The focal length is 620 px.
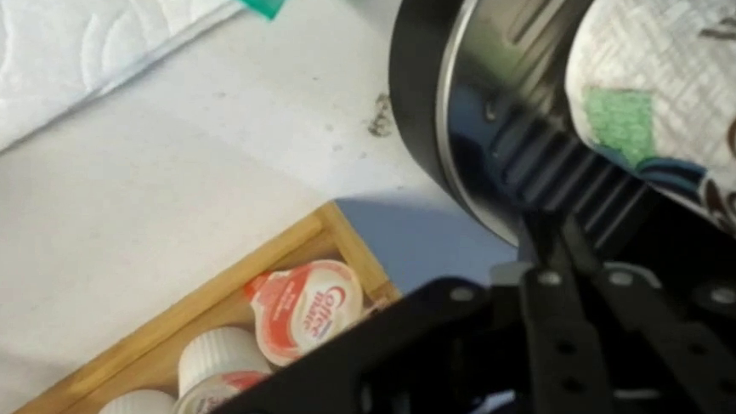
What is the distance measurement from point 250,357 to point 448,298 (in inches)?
3.99

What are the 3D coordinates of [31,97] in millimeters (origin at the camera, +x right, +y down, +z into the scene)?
(-84, -28, 166)

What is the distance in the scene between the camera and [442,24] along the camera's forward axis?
167mm

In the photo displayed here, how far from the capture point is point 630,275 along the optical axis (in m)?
0.125

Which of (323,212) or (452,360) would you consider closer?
(452,360)

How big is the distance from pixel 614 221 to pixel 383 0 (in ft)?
0.365

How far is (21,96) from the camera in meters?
0.165

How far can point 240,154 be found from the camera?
0.646 feet

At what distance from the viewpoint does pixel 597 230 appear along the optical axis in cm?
21.5

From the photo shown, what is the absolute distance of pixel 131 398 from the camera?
0.209 meters

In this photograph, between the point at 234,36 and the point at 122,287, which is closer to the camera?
the point at 234,36

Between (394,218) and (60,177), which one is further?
(394,218)

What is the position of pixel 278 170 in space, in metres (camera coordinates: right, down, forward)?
(-0.028, -0.012, 0.204)

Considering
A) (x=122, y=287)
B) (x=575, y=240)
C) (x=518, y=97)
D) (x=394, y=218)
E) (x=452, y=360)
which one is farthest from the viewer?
(x=394, y=218)

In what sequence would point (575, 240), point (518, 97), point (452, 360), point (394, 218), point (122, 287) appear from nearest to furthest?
point (452, 360)
point (575, 240)
point (518, 97)
point (122, 287)
point (394, 218)

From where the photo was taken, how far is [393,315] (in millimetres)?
113

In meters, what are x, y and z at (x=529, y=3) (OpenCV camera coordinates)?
(0.043, -0.055, 0.163)

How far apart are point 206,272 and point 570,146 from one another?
12.5cm

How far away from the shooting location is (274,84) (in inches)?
7.49

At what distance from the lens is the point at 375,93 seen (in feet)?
0.668

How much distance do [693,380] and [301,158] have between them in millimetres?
143

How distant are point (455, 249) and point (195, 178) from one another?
104mm
